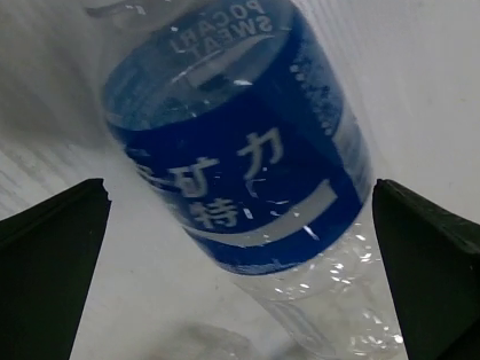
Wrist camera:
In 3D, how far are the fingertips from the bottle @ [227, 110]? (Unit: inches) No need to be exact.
2
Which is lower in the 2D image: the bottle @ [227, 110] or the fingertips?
the fingertips
